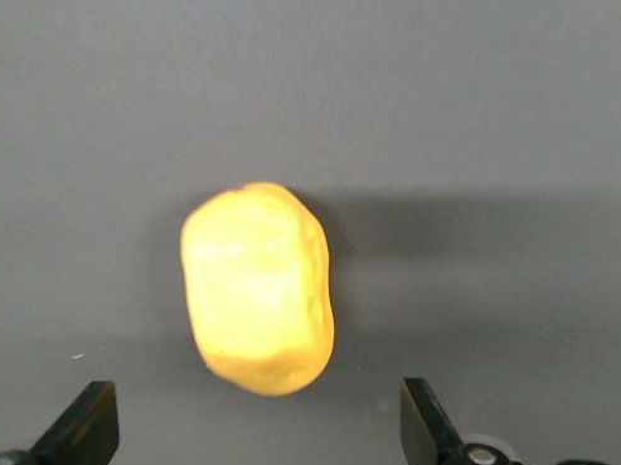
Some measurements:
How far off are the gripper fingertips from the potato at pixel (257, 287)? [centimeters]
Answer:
Around 4.3 cm.
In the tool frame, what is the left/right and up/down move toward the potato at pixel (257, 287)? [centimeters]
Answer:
Left: 0.2 cm, up: 3.8 cm.
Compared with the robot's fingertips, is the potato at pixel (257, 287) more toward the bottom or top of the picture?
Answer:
Top.
